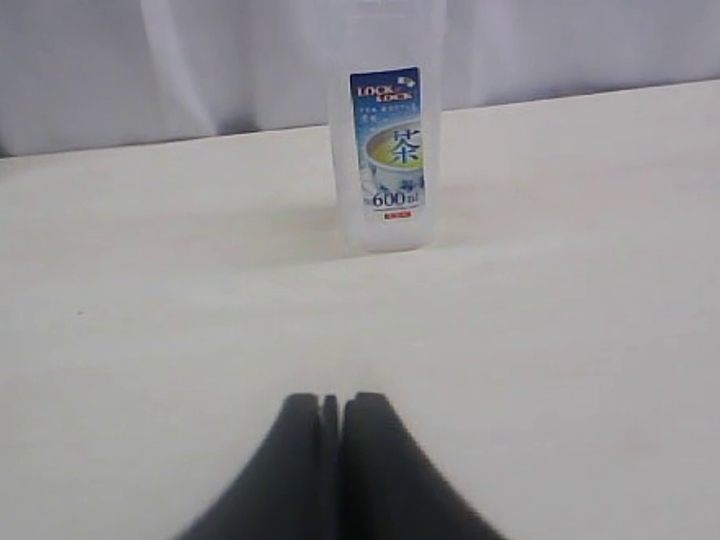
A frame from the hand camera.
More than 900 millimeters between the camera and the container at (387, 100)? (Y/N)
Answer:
N
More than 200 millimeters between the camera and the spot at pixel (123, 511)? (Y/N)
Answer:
Y
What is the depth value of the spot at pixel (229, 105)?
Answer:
657 millimeters
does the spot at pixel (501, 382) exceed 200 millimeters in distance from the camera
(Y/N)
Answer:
Y
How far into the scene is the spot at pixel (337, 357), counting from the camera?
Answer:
419 millimeters
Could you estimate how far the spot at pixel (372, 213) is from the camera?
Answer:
487 millimeters
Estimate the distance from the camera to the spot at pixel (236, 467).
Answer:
359 millimeters
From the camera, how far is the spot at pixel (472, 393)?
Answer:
389 millimeters
